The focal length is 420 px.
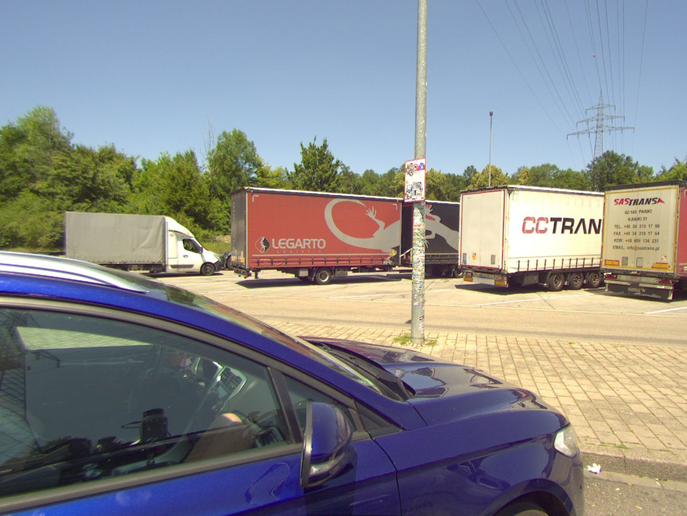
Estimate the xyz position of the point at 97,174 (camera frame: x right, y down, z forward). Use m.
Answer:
(-23.10, -7.54, 41.02)

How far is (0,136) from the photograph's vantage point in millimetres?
44383

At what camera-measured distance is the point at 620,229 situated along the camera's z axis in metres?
15.3

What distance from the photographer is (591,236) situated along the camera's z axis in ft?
59.4

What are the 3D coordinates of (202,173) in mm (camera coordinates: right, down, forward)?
(-14606, -8392, 44817)

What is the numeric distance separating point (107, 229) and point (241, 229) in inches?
334

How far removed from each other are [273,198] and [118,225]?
9.16m

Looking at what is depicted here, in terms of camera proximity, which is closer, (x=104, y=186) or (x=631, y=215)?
(x=631, y=215)

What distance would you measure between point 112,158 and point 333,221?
3679 cm

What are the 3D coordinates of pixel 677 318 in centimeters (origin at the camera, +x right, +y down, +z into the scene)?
(836, 145, 1019)

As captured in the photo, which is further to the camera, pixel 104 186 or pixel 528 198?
pixel 104 186

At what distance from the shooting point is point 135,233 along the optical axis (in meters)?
22.1

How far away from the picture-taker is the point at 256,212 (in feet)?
58.0

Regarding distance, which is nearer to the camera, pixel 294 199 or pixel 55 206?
pixel 294 199

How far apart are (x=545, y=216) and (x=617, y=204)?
8.19ft

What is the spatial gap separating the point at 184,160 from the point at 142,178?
4948mm

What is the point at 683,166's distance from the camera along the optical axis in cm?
3570

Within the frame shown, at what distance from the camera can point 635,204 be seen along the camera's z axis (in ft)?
48.5

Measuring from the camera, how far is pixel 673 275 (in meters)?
15.1

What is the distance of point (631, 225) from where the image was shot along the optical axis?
15.0 meters

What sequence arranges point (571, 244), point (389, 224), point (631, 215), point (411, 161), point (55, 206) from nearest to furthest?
point (411, 161)
point (631, 215)
point (571, 244)
point (389, 224)
point (55, 206)

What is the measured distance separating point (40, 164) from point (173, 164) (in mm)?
11499

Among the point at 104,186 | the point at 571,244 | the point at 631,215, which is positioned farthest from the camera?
the point at 104,186
